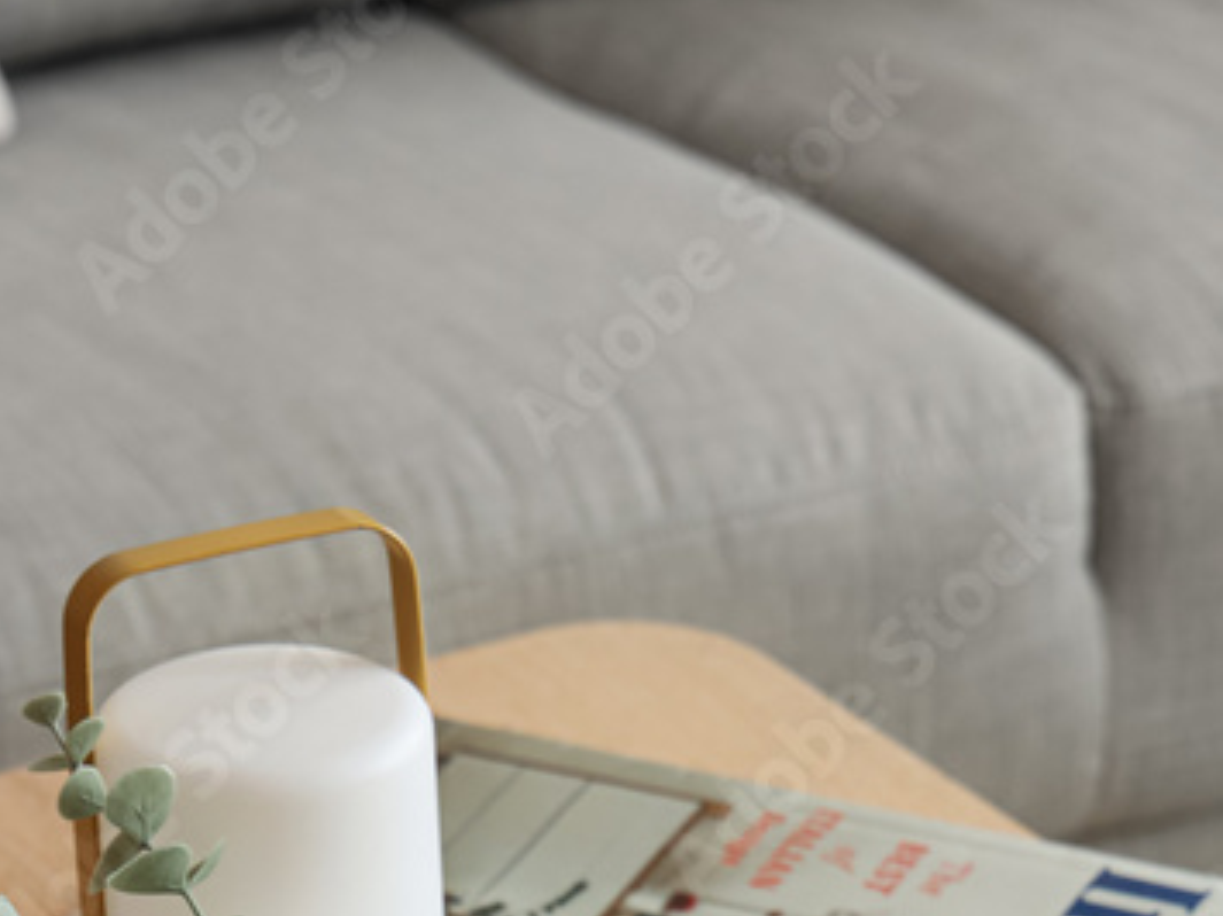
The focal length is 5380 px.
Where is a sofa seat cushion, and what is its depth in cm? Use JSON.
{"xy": [235, 370], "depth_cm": 239.2}
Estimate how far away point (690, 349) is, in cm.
243.5
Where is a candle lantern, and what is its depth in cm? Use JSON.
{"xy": [277, 776], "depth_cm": 158.0}
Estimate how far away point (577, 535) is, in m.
2.339
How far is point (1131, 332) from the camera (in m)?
2.492
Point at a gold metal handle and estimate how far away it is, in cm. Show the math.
Position in the image: (187, 559)
Edge pixels: (77, 824), (366, 511)
Apparent size = √((366 − 77)² + (824 − 511)²) = 426 px
Physical size ≈ 12.3 cm
Distance from the camera = focal length × physical size ÷ apparent size = 5380 × 12.3 ÷ 426 = 155.3 cm
